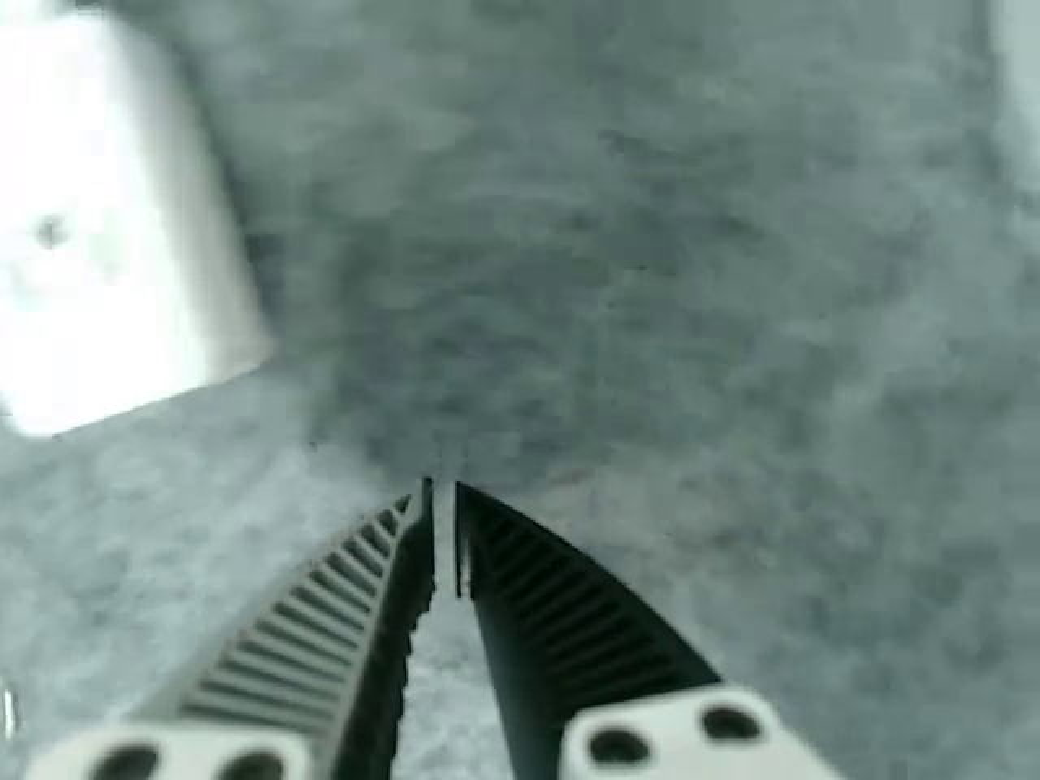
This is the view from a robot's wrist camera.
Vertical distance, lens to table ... 0.114 meters
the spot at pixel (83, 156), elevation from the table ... 0.020 meters
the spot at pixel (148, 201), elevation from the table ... 0.021 meters
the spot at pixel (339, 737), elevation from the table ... 0.053 meters
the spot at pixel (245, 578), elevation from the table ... 0.000 meters
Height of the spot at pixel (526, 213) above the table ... 0.000 meters
